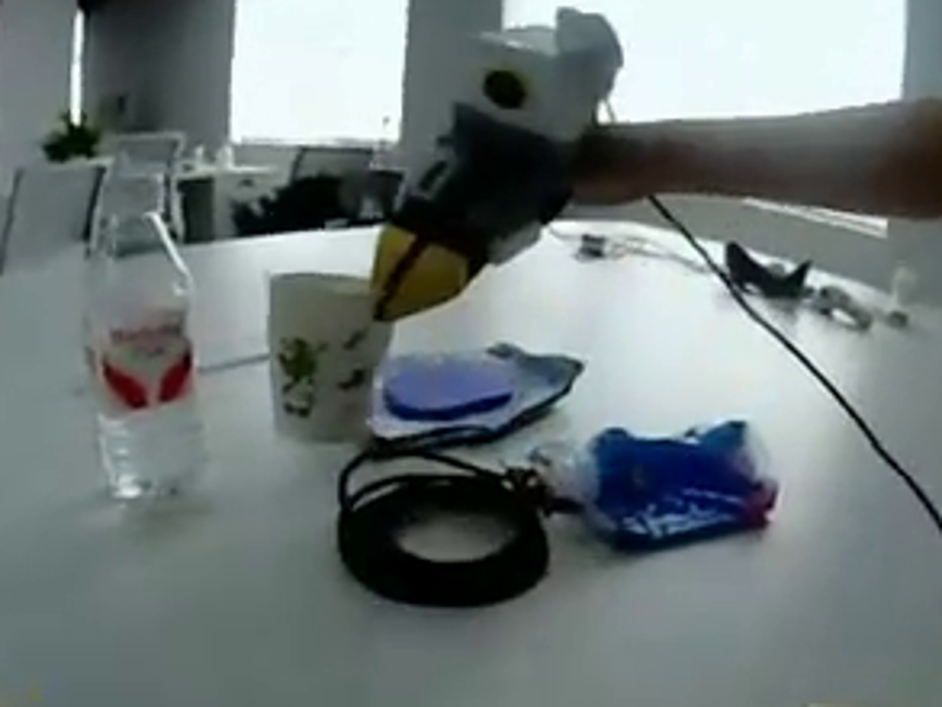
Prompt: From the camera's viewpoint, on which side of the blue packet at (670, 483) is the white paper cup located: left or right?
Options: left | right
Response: left

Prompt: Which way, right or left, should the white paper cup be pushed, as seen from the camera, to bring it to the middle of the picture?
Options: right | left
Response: right

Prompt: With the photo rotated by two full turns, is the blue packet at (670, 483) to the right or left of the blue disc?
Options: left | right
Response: right

